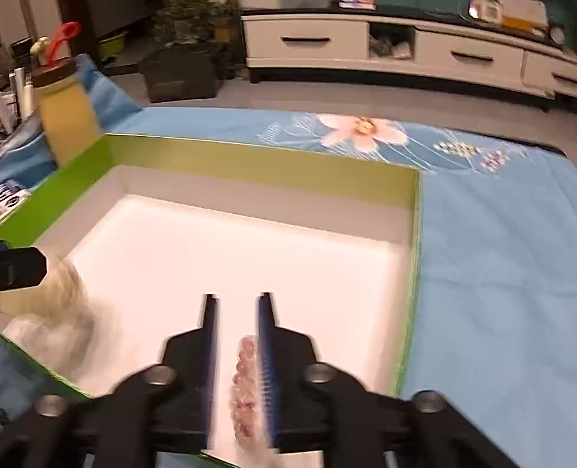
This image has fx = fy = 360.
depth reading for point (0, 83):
16 inches
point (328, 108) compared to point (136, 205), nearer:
Point (136, 205)
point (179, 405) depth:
3 inches
